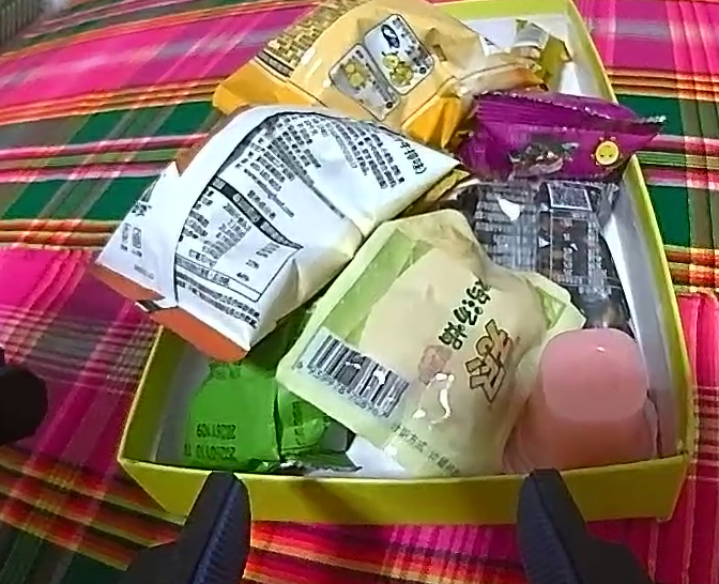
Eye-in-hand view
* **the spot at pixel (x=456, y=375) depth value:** 17 cm
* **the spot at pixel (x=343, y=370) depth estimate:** 17 cm
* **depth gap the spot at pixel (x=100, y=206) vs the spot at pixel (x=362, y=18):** 11 cm
